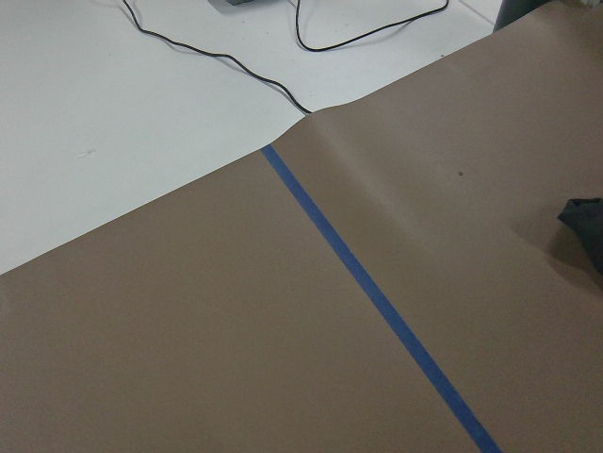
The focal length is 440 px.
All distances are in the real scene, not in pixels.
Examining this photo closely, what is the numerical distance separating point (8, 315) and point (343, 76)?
0.458 meters

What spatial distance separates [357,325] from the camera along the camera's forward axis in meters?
0.302

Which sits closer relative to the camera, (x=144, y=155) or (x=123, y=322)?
(x=123, y=322)

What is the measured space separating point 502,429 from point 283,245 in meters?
0.188

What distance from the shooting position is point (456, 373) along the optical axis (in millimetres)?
282

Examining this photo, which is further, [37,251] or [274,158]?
[37,251]

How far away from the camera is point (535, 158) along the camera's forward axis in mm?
363

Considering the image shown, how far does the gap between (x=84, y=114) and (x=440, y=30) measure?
19.58 inches

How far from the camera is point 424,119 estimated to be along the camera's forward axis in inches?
15.40

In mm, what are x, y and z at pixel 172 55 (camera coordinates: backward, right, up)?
(-620, -182, 246)

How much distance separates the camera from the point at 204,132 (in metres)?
0.541

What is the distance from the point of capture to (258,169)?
0.373 meters

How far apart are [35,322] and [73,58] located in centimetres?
46.0

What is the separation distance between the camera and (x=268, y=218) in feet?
1.143

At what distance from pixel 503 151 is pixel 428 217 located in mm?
95

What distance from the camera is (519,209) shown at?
34.0cm

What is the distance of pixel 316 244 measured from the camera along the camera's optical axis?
1.097ft

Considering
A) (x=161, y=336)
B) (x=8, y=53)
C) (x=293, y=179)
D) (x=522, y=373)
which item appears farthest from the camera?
(x=8, y=53)

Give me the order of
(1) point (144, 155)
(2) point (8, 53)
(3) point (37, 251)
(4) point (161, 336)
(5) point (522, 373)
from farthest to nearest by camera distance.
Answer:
(2) point (8, 53) > (1) point (144, 155) > (3) point (37, 251) > (4) point (161, 336) > (5) point (522, 373)

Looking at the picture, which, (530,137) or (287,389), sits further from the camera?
(530,137)

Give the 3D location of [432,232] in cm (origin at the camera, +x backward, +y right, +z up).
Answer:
(-33.4, 10.0, -0.3)

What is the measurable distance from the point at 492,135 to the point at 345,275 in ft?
0.604

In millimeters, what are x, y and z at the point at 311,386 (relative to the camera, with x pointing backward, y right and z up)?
(-283, 6, -102)
